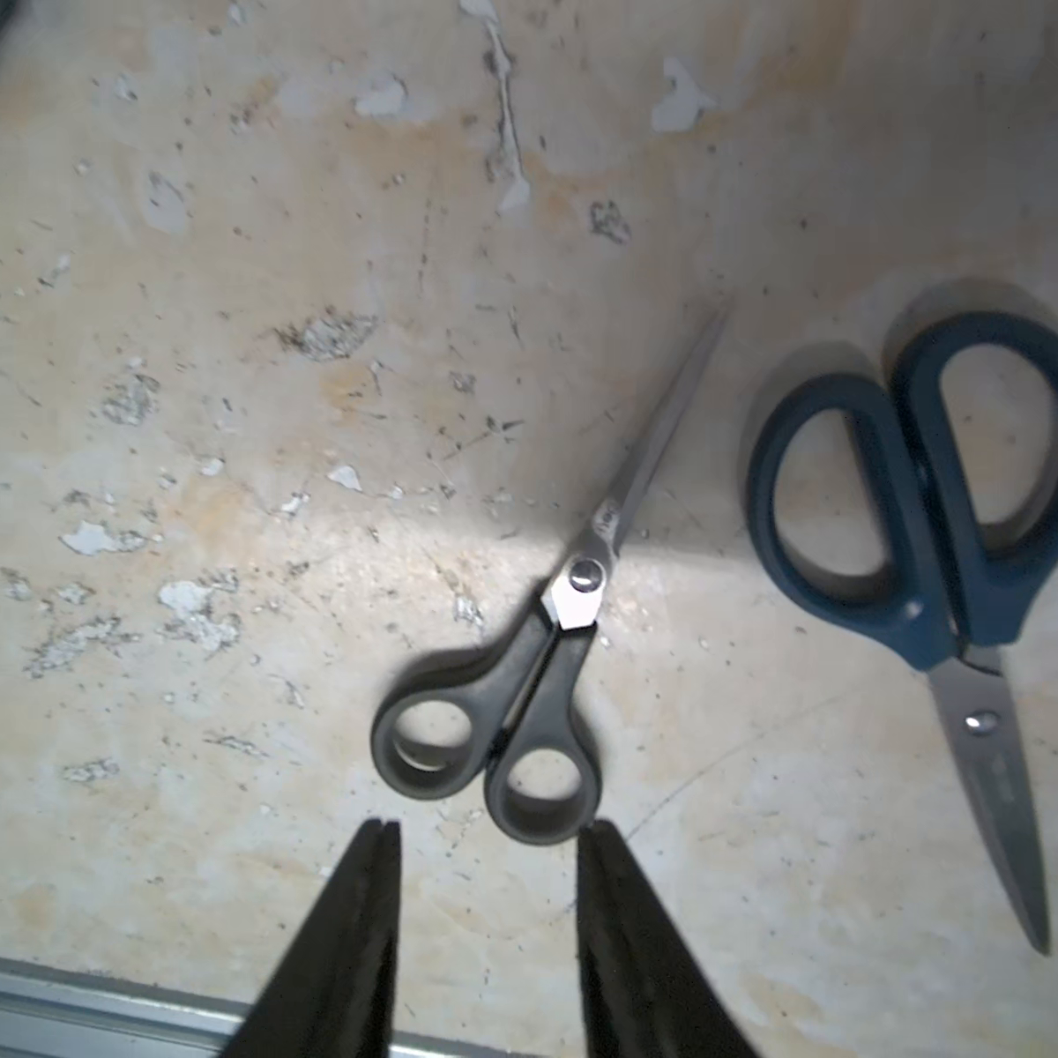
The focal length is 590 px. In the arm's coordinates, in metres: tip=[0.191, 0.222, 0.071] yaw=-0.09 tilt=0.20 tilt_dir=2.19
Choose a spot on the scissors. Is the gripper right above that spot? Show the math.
Scissors: pixel (948, 600)
Spot straight below the gripper: (497, 669)
Offset right in the image: about 0.098 m
Offset up in the image: about 0.023 m
Image right, in the arm's axes = (cos(yaw), sin(yaw)) = (cos(-0.09), sin(-0.09)) = (0.996, -0.090)
Image up, in the arm's axes = (-sin(yaw), cos(yaw)) = (0.090, 0.996)
Move = offset right * image right + offset up * image up = 0.098 * (0.996, -0.090) + 0.023 * (0.090, 0.996) = (0.100, 0.014) m
Goal = tip + move = (0.191, 0.222) + (0.100, 0.014) = (0.291, 0.236) m
Distance to move = sqrt(0.100^2 + 0.014^2) = 0.101 m
Lined up (within 0.02 m)? 0.101 >= 0.02, so no
